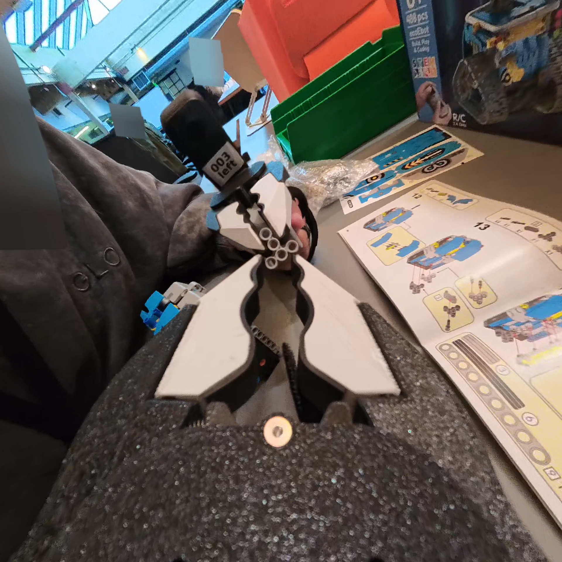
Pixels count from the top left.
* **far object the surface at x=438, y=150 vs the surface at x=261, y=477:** The surface at x=438, y=150.
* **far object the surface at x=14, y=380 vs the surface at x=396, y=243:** The surface at x=396, y=243.
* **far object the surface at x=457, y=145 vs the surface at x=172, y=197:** The surface at x=172, y=197.
